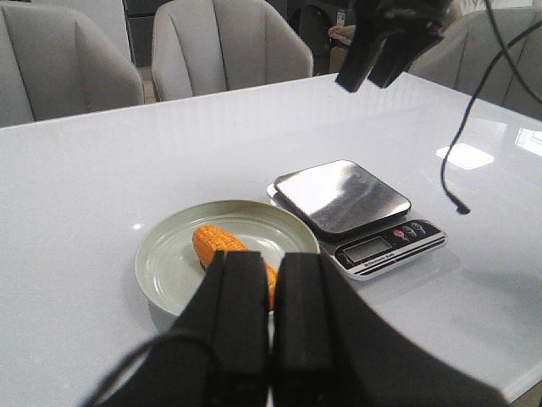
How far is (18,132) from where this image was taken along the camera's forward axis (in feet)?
2.52

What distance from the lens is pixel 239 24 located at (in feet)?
4.10

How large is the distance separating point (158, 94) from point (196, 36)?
229mm

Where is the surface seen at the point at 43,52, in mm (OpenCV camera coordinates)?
(-559, -325, 1027)

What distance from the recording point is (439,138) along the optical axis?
30.60 inches

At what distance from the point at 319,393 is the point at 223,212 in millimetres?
461

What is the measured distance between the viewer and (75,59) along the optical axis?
41.14 inches

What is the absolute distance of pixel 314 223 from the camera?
484 mm

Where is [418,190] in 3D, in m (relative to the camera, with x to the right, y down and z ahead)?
(0.220, 0.008, 0.623)

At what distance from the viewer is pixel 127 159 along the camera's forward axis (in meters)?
0.69

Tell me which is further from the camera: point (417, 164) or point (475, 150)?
point (475, 150)

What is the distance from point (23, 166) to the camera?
26.08 inches

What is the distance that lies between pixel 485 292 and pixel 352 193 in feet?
0.61

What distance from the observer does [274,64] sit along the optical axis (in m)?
1.27

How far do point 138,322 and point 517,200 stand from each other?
53.4cm

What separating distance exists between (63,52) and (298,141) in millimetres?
675

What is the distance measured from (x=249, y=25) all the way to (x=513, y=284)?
1043 mm

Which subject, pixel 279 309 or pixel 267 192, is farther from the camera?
pixel 267 192

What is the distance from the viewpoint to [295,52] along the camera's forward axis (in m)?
1.24

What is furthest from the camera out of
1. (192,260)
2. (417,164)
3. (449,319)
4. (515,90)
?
(515,90)

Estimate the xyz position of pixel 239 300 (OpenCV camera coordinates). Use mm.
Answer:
(-7, 25, 91)

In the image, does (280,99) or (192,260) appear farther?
(280,99)

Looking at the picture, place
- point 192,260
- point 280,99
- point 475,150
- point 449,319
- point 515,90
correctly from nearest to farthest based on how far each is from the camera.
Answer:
point 449,319 → point 192,260 → point 475,150 → point 280,99 → point 515,90
